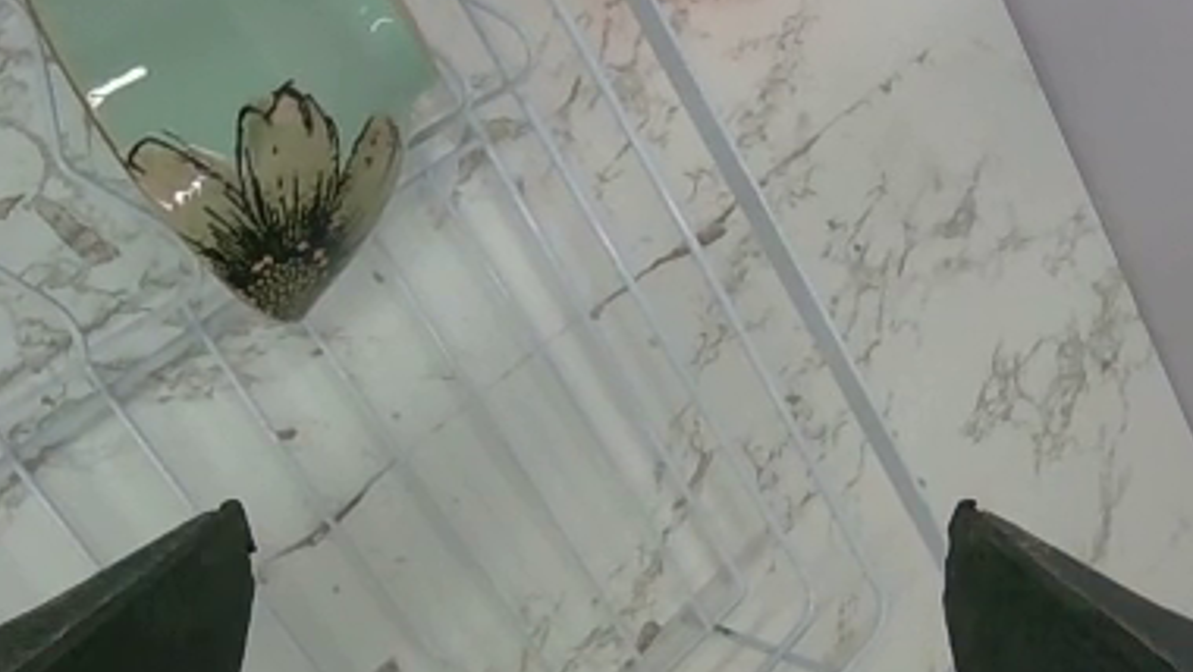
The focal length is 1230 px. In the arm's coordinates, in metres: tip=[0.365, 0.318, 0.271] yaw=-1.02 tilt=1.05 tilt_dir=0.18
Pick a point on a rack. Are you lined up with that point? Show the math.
Rack: at (569, 478)
Going straight down, the gripper lands at: (146, 501)
Offset right in the picture ≈ 0.144 m
Offset up in the picture ≈ 0.005 m
Picture right, in the arm's axes = (cos(yaw), sin(yaw)) = (cos(-1.02), sin(-1.02)) = (0.523, -0.852)
Picture up, in the arm's axes = (-sin(yaw), cos(yaw)) = (0.852, 0.523)
Move = offset right × picture right + offset up × picture up = 0.144 × (0.523, -0.852) + 0.005 × (0.852, 0.523) = (0.080, -0.120) m
Goal = tip + move = (0.365, 0.318) + (0.080, -0.120) = (0.445, 0.198) m
Length of the move = √(0.080² + (-0.120)²) = 0.144 m
Lined up (within 0.02 m)? 0.144 ≥ 0.02, so no
